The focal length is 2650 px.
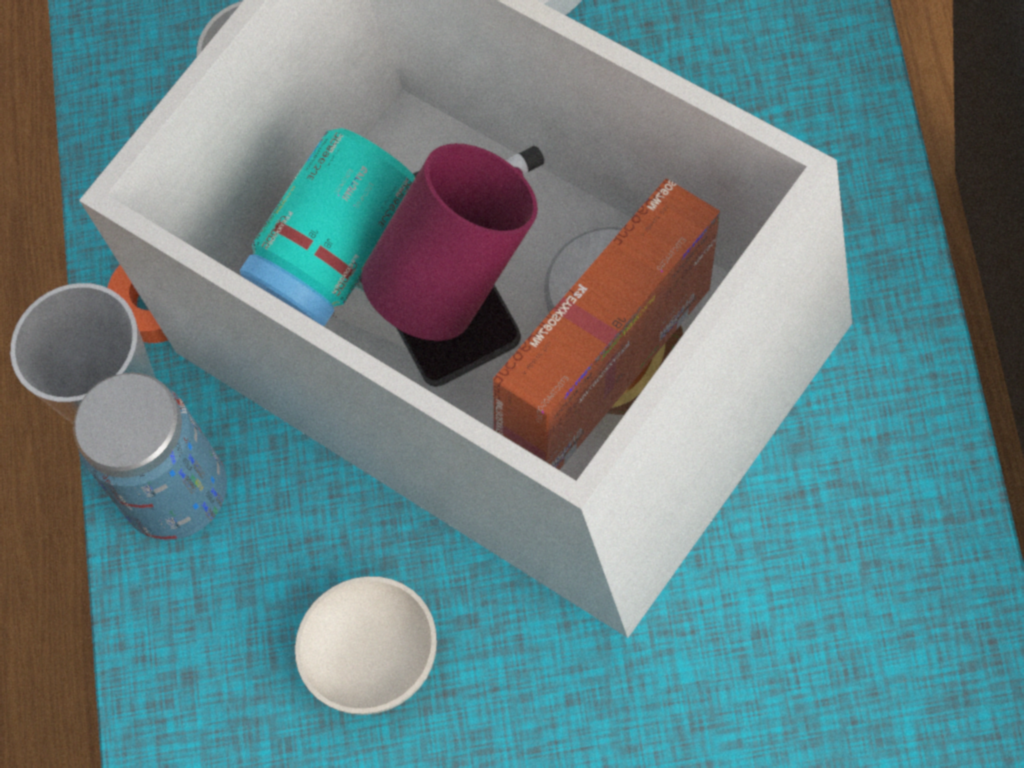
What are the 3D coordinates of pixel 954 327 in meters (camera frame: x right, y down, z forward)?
(0.290, -0.037, 1.735)

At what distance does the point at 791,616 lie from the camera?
1671 millimetres

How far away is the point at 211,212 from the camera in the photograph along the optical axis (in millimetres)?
1738

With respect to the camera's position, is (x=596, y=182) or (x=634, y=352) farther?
(x=596, y=182)

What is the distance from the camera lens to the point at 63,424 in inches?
105.15

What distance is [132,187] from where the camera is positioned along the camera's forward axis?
1641mm

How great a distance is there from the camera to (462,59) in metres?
1.755

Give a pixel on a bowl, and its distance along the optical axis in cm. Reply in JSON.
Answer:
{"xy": [366, 645], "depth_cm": 170.3}

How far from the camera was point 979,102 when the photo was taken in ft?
7.503

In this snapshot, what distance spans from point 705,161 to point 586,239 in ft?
0.479

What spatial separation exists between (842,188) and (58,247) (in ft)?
3.910

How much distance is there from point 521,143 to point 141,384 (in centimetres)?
32.4

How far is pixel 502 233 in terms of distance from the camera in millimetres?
1581

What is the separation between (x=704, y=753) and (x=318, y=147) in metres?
0.451

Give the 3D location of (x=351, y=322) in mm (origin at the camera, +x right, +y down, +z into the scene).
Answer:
(-109, -42, 1799)

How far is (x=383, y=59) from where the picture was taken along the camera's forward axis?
6.001 feet

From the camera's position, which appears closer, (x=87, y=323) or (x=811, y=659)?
(x=811, y=659)
